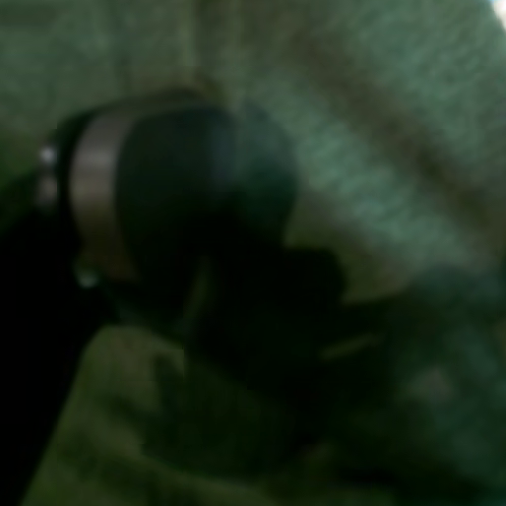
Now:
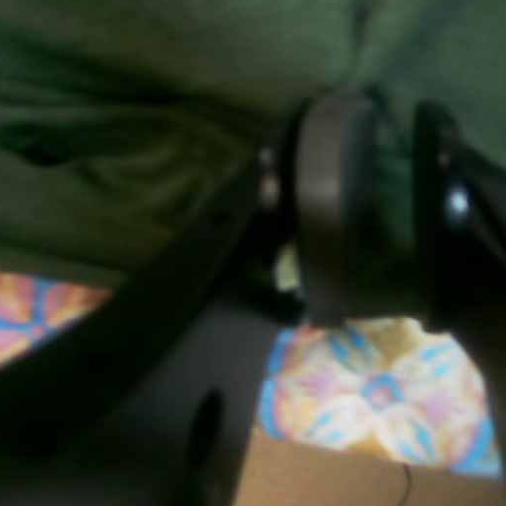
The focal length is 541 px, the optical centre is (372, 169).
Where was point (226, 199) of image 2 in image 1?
on the gripper
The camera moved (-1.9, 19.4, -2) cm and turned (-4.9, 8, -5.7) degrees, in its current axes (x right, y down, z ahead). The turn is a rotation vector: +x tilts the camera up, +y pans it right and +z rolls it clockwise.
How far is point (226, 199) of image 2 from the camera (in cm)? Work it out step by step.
In image 1: it moves with the camera, so can't triangulate
Estimated depth ≈ 8.9 cm
